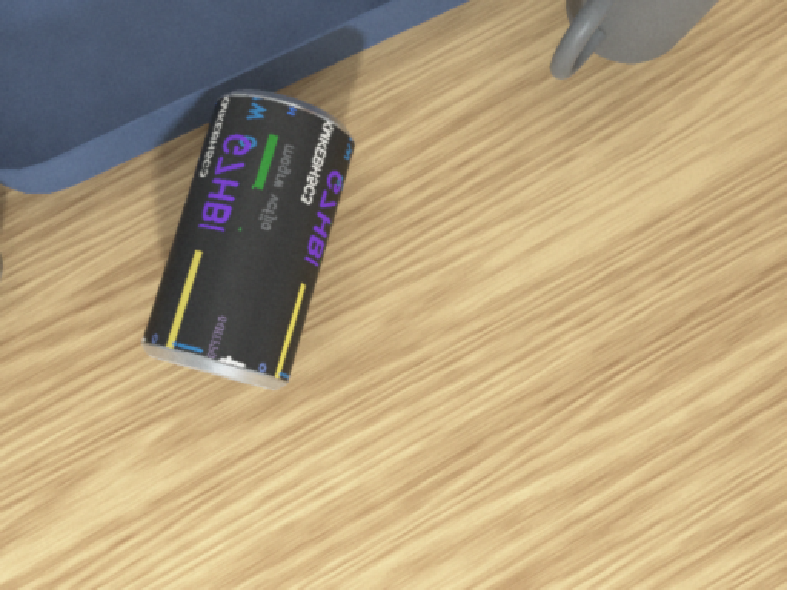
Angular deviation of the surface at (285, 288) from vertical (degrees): 43°
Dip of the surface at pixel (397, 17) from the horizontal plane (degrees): 90°
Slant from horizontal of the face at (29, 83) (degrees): 0°
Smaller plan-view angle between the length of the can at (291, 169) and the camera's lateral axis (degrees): 75°
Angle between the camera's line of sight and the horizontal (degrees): 81°
